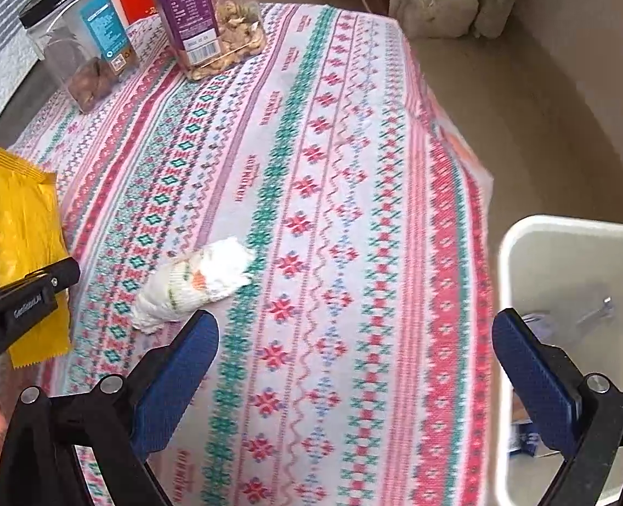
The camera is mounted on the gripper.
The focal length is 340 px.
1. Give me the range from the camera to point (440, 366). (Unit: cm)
17.8 centimeters
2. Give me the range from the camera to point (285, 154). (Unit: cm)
24.1 centimeters
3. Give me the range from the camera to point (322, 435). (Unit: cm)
17.2 centimeters
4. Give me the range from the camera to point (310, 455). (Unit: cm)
16.8 centimeters
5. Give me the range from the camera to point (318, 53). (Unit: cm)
28.7 centimeters
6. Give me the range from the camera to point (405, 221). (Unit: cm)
21.9 centimeters
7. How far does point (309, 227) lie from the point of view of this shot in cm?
22.2 centimeters
